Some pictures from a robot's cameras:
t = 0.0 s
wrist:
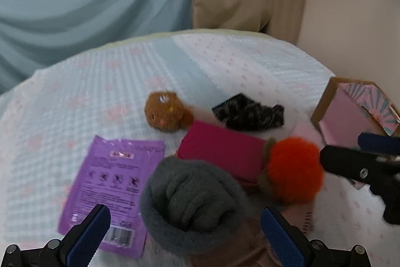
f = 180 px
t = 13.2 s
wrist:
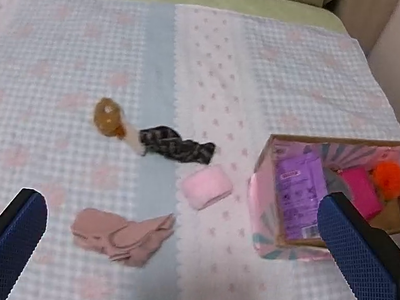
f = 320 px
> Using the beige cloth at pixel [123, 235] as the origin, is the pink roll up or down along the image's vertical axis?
up
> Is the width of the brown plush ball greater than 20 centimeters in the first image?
Nope
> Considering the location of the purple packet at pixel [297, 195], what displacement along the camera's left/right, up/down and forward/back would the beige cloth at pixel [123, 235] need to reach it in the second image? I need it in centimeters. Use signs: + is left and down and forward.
[-26.7, -4.9, 3.3]
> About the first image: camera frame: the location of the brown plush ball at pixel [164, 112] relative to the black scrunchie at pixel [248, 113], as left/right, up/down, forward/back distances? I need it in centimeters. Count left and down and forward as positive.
[12.2, -0.2, 0.9]
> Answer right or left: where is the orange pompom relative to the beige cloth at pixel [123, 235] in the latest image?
right
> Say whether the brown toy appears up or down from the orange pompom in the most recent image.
up
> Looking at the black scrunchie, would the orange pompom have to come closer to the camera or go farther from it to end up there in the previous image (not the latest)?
farther
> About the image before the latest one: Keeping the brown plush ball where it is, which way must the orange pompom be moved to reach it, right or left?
left
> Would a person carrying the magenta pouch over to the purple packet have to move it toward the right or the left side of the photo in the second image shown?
left
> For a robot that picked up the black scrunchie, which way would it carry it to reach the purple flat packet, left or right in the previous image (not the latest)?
left
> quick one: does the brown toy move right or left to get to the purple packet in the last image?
right
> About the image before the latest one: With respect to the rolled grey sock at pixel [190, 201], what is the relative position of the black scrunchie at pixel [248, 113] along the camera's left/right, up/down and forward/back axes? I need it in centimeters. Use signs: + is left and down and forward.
[-8.8, -9.9, 11.0]
